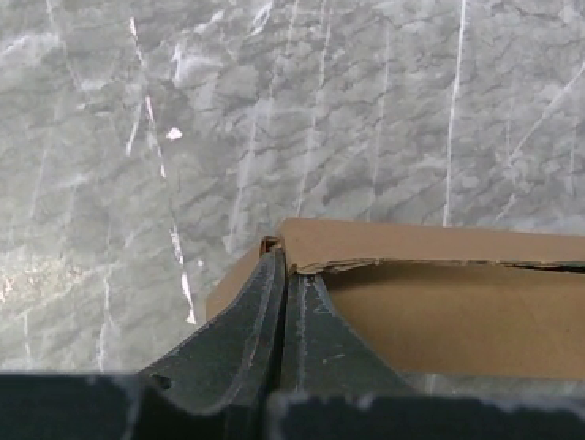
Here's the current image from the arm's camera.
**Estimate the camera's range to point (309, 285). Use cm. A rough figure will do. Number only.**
12

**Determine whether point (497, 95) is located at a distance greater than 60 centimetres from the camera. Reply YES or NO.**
NO

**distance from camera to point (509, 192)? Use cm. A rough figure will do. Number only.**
32

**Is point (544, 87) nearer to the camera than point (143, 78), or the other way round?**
point (143, 78)

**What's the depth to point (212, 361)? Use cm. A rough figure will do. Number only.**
9

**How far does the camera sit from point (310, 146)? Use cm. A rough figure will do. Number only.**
30

